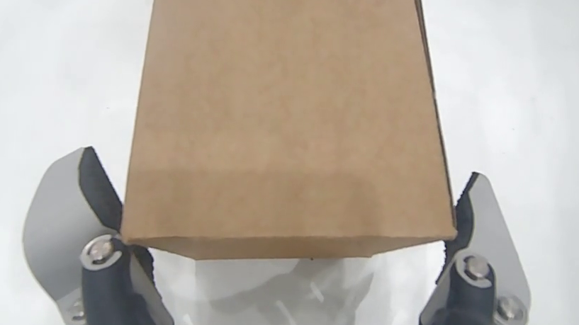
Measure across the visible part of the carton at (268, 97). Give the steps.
True span ~ 8.0 cm
Edge pixels: (138, 99), (435, 96)
Span in pixels = sqrt((435 - 138)**2 + (99 - 96)**2) = 297 px
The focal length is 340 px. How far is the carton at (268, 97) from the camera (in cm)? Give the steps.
Depth = focal length * true span / span in pixels = 340 * 8.0 / 297 = 9.2 cm
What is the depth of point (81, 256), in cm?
7.9
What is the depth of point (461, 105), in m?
0.190
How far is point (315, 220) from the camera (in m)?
0.076
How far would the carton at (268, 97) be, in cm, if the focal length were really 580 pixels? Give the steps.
Depth = focal length * true span / span in pixels = 580 * 8.0 / 297 = 15.6 cm
